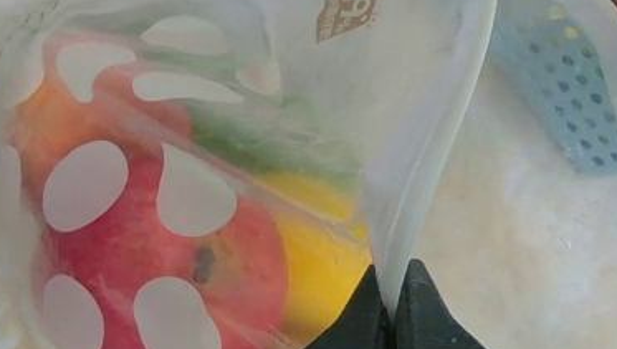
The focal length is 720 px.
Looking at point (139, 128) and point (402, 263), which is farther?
point (139, 128)

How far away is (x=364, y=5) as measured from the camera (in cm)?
19.2

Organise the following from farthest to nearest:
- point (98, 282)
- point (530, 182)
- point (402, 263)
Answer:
1. point (530, 182)
2. point (98, 282)
3. point (402, 263)

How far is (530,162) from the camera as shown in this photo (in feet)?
1.489

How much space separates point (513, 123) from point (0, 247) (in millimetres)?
303

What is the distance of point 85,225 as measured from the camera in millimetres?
221

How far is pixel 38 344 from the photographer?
12.32 inches

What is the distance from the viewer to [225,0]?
1.242ft

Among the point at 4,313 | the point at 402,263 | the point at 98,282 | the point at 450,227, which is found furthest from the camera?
the point at 450,227

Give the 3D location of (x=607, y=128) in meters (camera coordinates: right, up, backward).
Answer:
(0.184, 0.029, -0.422)

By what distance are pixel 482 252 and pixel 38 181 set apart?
26.8cm

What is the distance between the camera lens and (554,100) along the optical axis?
0.435 m

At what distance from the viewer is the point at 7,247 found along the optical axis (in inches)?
12.36

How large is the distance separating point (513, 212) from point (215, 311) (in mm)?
277

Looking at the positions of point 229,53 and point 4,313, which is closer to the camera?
point 4,313

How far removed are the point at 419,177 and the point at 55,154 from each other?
14.9 centimetres

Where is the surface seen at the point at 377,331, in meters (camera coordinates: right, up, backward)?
(0.011, -0.023, -0.105)

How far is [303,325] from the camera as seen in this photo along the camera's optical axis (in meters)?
0.223

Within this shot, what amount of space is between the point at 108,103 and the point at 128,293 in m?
0.077

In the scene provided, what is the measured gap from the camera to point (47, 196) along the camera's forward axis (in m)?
0.234

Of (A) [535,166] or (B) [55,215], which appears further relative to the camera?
(A) [535,166]

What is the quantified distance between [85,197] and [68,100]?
48 millimetres

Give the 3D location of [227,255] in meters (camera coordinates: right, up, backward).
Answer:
(-0.024, -0.025, -0.221)
